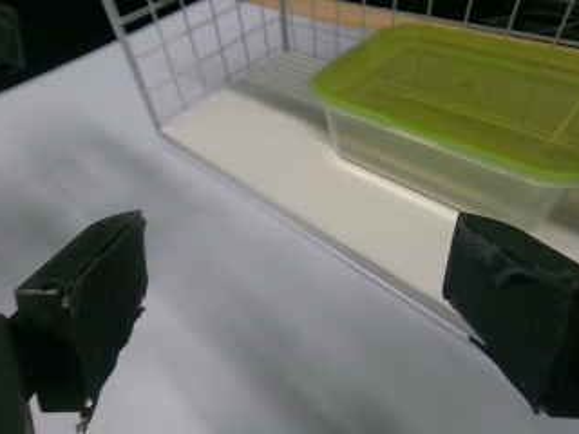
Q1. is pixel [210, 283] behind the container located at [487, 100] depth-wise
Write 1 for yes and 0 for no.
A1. 0

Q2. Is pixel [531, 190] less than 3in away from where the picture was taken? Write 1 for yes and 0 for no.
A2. 0

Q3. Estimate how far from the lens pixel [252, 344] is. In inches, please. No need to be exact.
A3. The camera is 8in from pixel [252, 344].

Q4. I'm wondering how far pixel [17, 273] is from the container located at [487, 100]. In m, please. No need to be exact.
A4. It comes to 0.33m.

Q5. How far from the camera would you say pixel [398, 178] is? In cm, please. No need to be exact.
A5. The depth is 24cm.

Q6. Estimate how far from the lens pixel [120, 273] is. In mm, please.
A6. I'd estimate 74mm.

